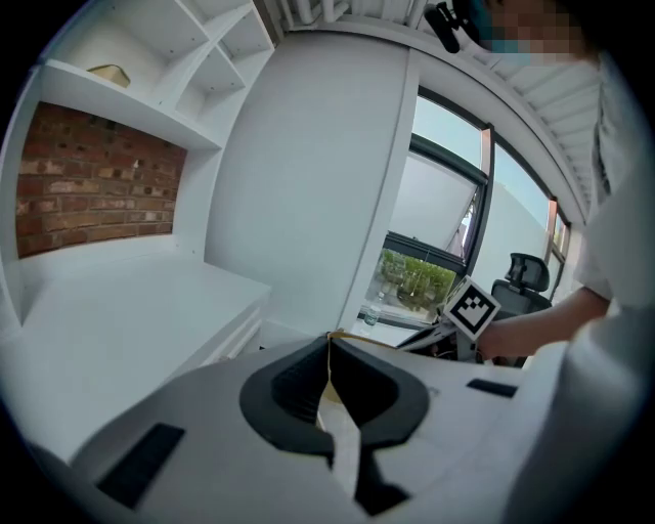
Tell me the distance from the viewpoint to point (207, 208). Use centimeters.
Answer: From the viewpoint of this photo, point (207, 208) is 55.5 cm away.
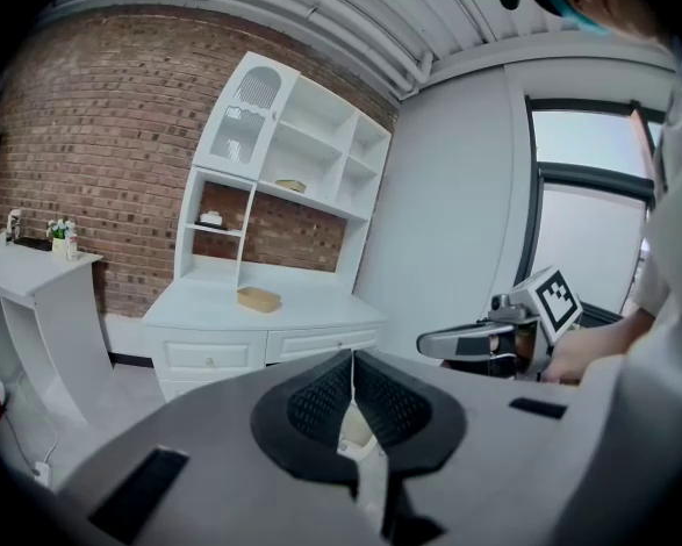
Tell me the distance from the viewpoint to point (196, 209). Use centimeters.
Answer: From the viewpoint of this photo, point (196, 209) is 73.4 cm away.
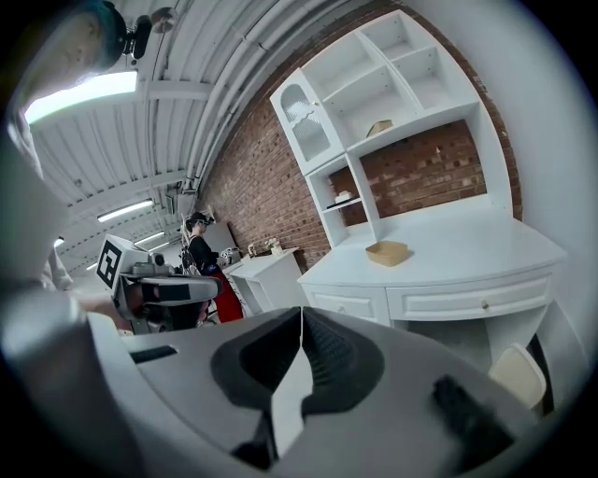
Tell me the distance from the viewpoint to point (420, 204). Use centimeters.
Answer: From the viewpoint of this photo, point (420, 204) is 74.3 cm away.
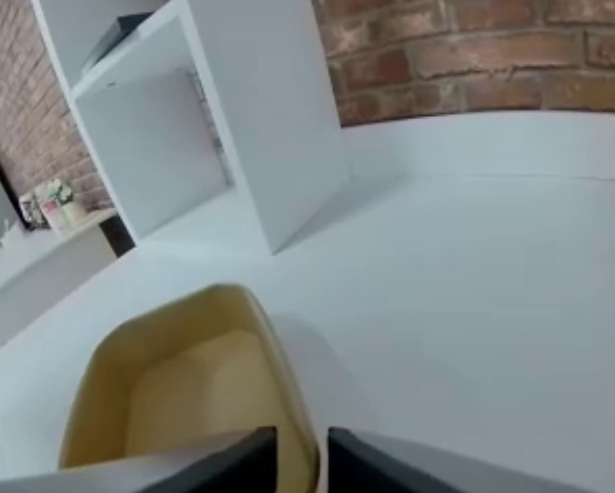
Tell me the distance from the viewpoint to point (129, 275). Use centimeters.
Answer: From the viewpoint of this photo, point (129, 275) is 38.6 cm away.
